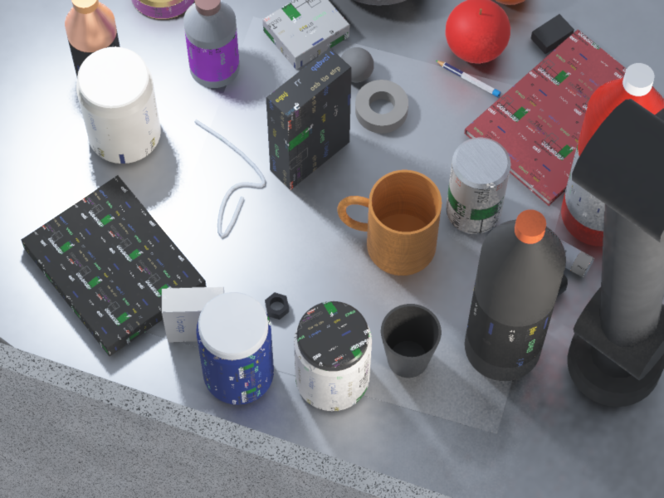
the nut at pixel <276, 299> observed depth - 6.8 feet
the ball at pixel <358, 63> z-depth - 7.1 feet
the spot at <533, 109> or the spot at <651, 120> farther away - the spot at <533, 109>
